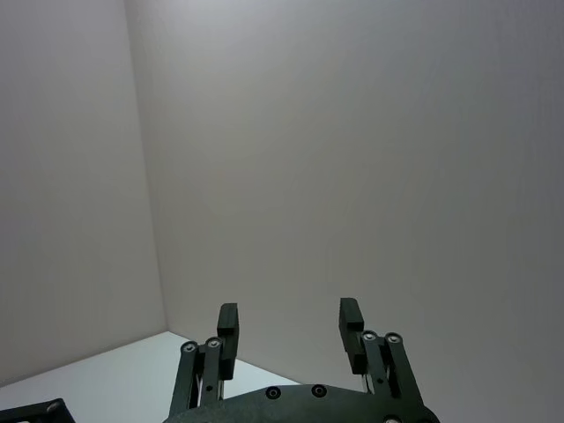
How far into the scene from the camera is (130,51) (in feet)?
2.771

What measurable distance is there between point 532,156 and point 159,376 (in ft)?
2.183

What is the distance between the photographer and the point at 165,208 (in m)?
0.831

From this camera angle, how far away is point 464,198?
0.344 meters

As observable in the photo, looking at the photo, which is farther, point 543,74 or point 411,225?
point 411,225

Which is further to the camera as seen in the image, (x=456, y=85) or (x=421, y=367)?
(x=421, y=367)

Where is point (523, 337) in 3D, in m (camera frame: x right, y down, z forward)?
(0.227, 0.118, 0.321)

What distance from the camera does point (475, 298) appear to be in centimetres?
34.9

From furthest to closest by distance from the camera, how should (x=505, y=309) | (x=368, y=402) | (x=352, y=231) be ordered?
(x=352, y=231)
(x=505, y=309)
(x=368, y=402)

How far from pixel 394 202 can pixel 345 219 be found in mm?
76

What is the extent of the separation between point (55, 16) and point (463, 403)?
976 mm

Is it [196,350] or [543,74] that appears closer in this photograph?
[196,350]

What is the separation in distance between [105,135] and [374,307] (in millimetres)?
706

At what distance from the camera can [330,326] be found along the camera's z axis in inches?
19.61

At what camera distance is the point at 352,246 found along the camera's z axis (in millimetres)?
452

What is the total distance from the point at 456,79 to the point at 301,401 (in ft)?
1.131

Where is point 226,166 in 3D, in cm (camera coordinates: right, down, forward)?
(-9.8, -8.1, 63.1)

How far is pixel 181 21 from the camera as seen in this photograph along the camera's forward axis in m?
0.675

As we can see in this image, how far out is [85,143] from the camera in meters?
0.774

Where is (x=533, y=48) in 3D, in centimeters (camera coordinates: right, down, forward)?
(21.3, -13.7, 28.8)

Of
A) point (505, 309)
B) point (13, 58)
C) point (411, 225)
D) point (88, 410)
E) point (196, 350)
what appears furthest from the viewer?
point (13, 58)

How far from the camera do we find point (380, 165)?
0.409 m

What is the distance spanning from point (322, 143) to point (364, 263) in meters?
0.169
